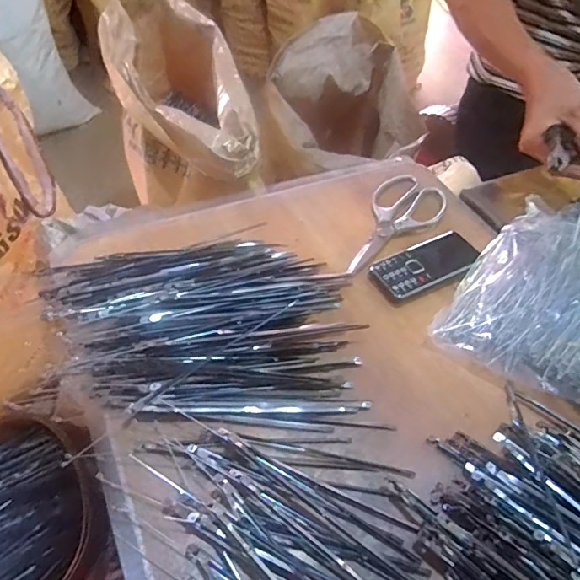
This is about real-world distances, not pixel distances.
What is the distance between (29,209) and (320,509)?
0.685m

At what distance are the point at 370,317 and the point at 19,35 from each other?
4.877 feet

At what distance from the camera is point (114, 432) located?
15.04 inches

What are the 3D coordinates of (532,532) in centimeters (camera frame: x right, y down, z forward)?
(16.4, 16.4, 32.7)

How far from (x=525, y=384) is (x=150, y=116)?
669 millimetres

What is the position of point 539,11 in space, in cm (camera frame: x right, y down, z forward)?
(35.0, -39.0, 67.6)

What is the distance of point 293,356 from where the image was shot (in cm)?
43.8

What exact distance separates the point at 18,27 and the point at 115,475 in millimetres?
1522

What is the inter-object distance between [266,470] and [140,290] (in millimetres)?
205

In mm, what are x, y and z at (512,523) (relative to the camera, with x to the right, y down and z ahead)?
(155, 163, 337)

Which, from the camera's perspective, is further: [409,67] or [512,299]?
[409,67]

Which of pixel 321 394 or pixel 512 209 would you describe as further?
pixel 512 209

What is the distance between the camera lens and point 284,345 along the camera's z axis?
1.456ft

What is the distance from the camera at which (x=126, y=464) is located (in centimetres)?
36.7

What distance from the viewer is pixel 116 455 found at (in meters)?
0.370

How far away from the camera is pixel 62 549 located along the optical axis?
0.766 metres

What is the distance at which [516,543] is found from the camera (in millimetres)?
331

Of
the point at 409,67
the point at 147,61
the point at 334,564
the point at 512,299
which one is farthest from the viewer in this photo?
the point at 409,67

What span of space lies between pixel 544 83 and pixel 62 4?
6.375ft

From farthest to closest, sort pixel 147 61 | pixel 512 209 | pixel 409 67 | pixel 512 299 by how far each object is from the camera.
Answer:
pixel 409 67 → pixel 147 61 → pixel 512 209 → pixel 512 299

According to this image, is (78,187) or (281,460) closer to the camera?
(281,460)

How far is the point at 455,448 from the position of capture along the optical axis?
390 millimetres

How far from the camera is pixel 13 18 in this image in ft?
4.526
